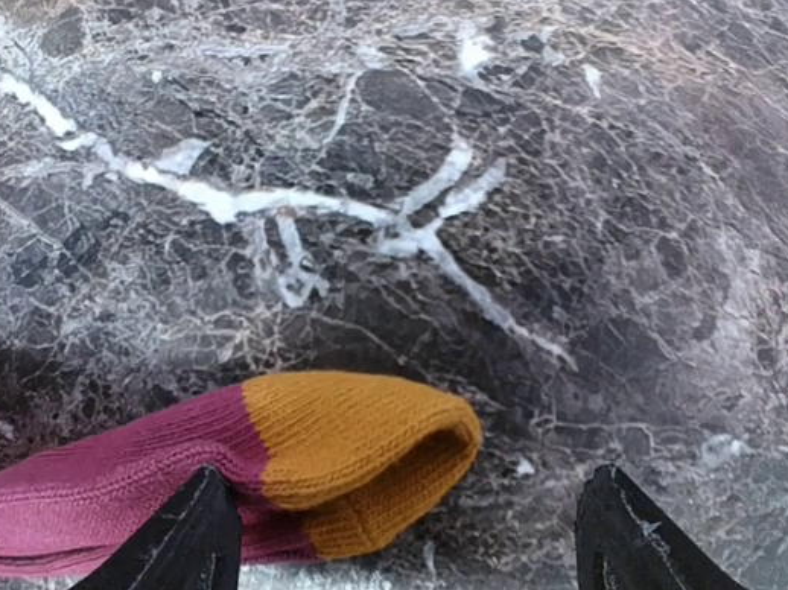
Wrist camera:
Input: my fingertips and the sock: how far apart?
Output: 2.2 cm
